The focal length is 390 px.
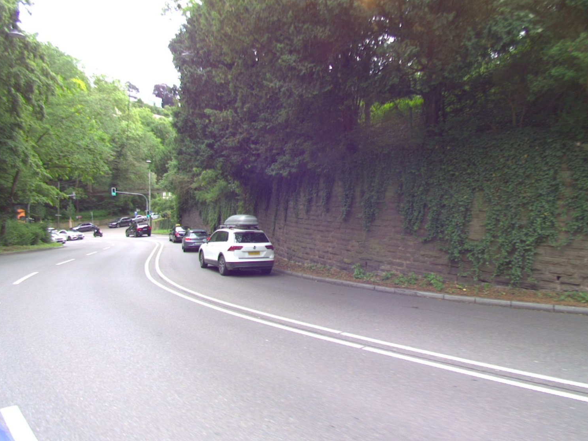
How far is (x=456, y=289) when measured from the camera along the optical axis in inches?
363

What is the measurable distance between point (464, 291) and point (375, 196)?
3.59 metres

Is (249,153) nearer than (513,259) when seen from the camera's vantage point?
No

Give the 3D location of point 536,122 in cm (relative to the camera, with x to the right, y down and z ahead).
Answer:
(640, -251, 1038)

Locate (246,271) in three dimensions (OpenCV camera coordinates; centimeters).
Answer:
(-149, 156, 1247)

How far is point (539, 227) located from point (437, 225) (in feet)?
7.42

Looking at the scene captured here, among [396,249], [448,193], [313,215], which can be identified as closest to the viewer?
[448,193]

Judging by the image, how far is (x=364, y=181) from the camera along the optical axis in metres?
12.1

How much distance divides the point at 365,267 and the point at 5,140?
17.0 metres

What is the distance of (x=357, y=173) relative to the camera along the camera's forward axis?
40.4 feet

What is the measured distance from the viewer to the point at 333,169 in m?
13.3

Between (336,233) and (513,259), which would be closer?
(513,259)

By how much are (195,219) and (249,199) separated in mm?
25255

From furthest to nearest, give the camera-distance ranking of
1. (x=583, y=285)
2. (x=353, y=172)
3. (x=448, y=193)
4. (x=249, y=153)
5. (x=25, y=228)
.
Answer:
(x=25, y=228) → (x=249, y=153) → (x=353, y=172) → (x=448, y=193) → (x=583, y=285)

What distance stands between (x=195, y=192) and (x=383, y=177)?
37.4 metres

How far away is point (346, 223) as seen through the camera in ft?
41.4

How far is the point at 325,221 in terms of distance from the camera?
1364 cm

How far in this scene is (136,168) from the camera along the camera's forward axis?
73.5 meters

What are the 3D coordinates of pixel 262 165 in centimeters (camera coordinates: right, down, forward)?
(-127, -214, 1586)

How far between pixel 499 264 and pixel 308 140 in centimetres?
771

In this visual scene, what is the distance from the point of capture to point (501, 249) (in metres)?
8.92

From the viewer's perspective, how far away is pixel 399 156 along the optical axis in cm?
1106

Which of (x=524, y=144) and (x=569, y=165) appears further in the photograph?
(x=524, y=144)
